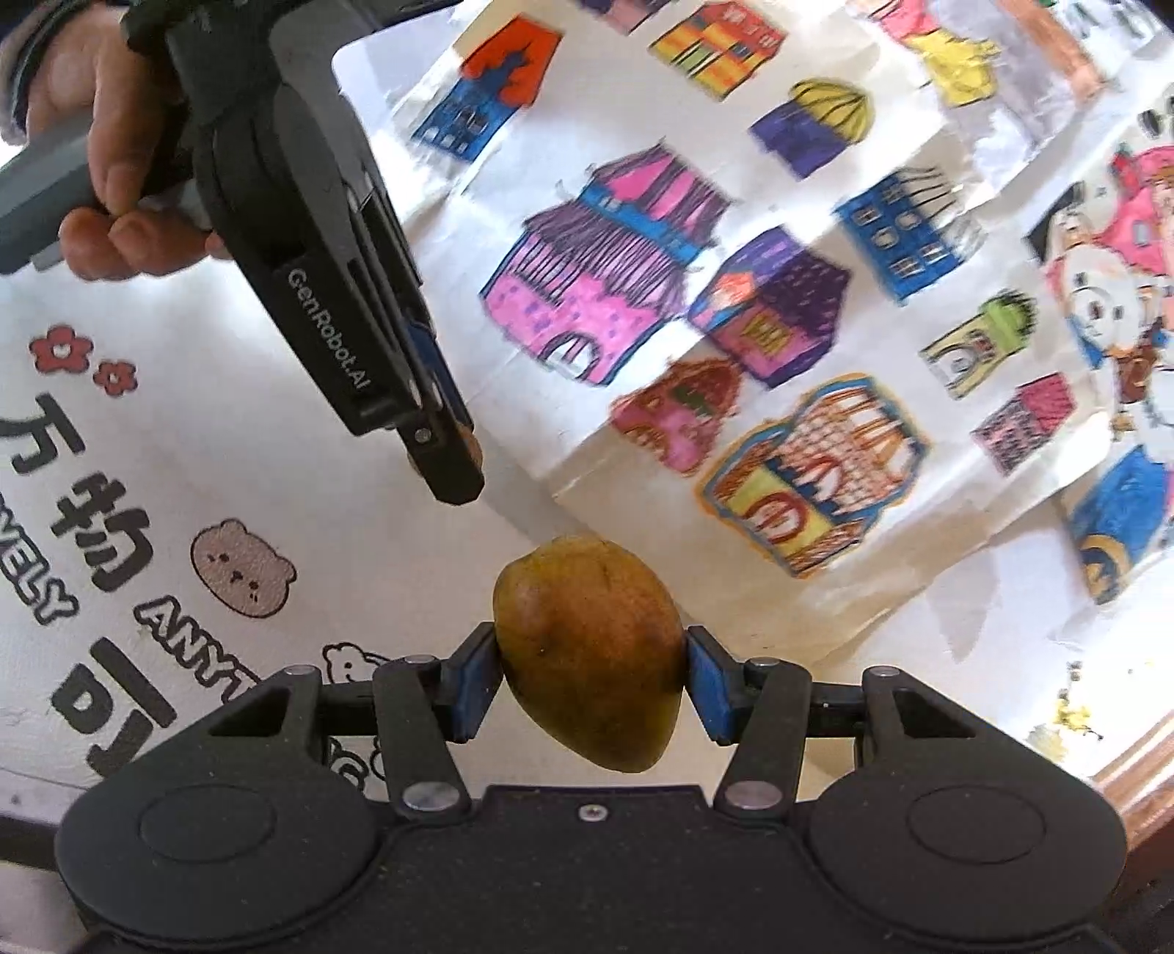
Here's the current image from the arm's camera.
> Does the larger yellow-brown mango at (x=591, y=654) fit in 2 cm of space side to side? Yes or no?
no
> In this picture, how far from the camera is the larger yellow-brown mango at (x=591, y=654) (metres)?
0.122
